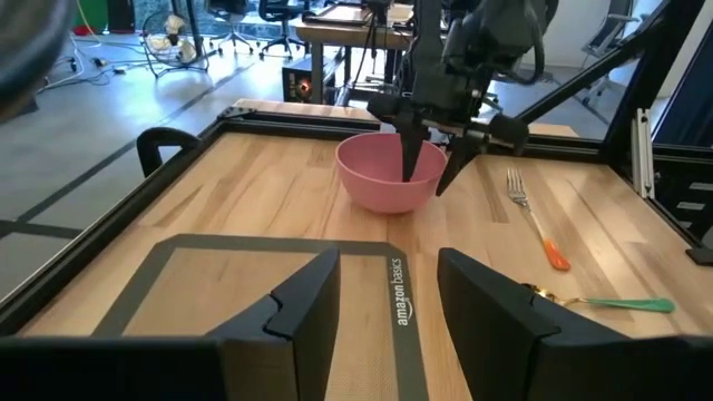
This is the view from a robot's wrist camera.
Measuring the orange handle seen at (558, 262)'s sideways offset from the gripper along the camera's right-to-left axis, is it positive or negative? negative
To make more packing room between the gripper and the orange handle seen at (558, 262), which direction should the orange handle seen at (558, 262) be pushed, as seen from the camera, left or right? right
